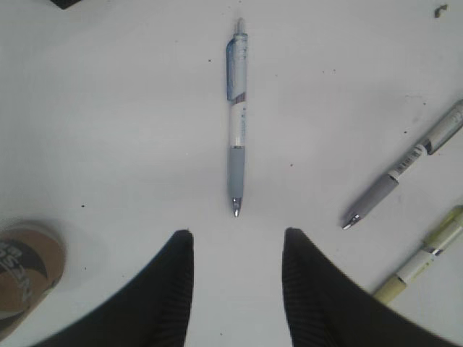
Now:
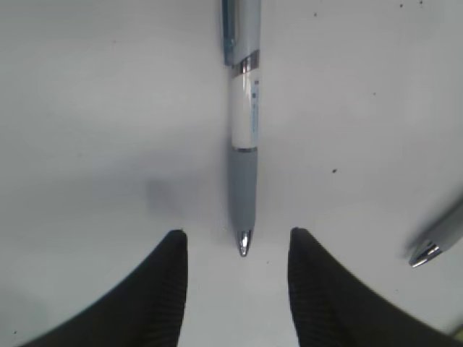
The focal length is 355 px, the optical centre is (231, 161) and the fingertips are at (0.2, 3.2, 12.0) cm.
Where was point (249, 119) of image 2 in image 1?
[240, 129]
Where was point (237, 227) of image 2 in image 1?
[232, 195]
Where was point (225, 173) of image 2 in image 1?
[226, 164]
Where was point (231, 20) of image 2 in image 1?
[231, 75]
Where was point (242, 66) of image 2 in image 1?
[237, 100]
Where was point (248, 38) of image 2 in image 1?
[240, 85]
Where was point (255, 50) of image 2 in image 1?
[243, 92]
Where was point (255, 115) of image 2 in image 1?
[243, 127]
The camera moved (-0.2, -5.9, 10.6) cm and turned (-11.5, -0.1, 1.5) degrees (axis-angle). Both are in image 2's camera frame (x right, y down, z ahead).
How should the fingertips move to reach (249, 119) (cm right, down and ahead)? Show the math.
Same point in image 1: (240, 129)
Lens distortion: small
Corrected for the turn = (240, 129) rotated by (11.5, 0.1, -1.5) degrees = (239, 55)
Shift in y = 55 - 119 = -64 px
Pixels from centre = 55 - 161 = -106 px
Depth = (focal length × move down - pixels from centre × move ahead) / shift = (355 × (-5.9) - (-106) × 10.6) / (-64) = (-2094.5 - (-1123.6)) / (-64) = -970.9 / (-64) = 15.2 cm
Right of the camera = (x - centre x) × depth / focal length = (249 - 231) × 15.2 / 355 = 0.8 cm
Down from the camera = (y - centre y) × depth / focal length = (119 - 161) × 15.2 / 355 = -1.8 cm
Offset = (right, down, depth) - fingertips = (0.8, -1.8, 15.2) - (0.2, 3.2, 12.0) = (0.6, -5.0, 3.2) cm
Between the fingers? no
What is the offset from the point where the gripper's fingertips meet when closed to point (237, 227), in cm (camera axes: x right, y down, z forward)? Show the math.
Same point in image 1: (232, 195)
Lens distortion: small
Corrected for the turn = (232, 195) rotated by (11.5, 0.1, -1.5) degrees = (233, 123)
Shift in y = 123 - 227 = -104 px
Pixels from centre = 123 - 161 = -38 px
Depth = (focal length × move down - pixels from centre × move ahead) / shift = (355 × (-5.9) - (-38) × 10.6) / (-104) = (-2094.5 - (-402.8)) / (-104) = -1691.7 / (-104) = 16.3 cm
Right of the camera = (x - centre x) × depth / focal length = (237 - 231) × 16.3 / 355 = 0.3 cm
Down from the camera = (y - centre y) × depth / focal length = (227 - 161) × 16.3 / 355 = 3.0 cm
Offset = (right, down, depth) - fingertips = (0.3, 3.0, 16.3) - (0.2, 3.2, 12.0) = (0.1, -0.2, 4.3) cm
Between the fingers? no
